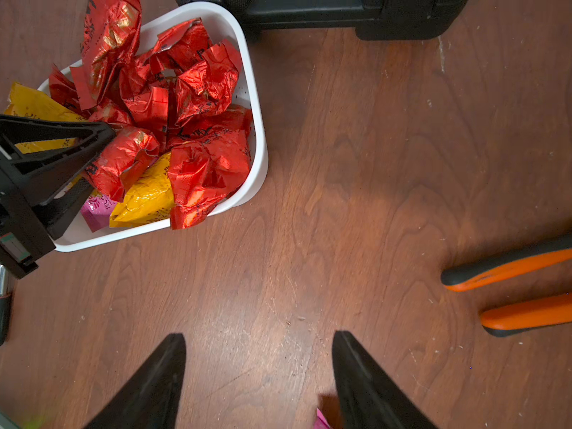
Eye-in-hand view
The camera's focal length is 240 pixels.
the depth at the yellow packet @ (35, 105)?
Answer: Its depth is about 18.2 cm.
In three-dimensional space, how far apart are the storage box @ (259, 148) and the pink packet @ (95, 211)?
Answer: Around 20.1 cm, point to point.
am i right that the tea bags @ (188, 111) is further from camera than the pink packet @ (95, 211)
Write 1 for yes and 0 for no.
Answer: 0
Which is closer to the camera if you compare the surface at (179, 250) and the crumpled red packet @ (121, 159)?
Answer: The crumpled red packet @ (121, 159), by the look of it.
Compared with the storage box @ (259, 148), is the surface at (311, 303) closer to the camera? Write 1 for yes and 0 for no.
Answer: 0
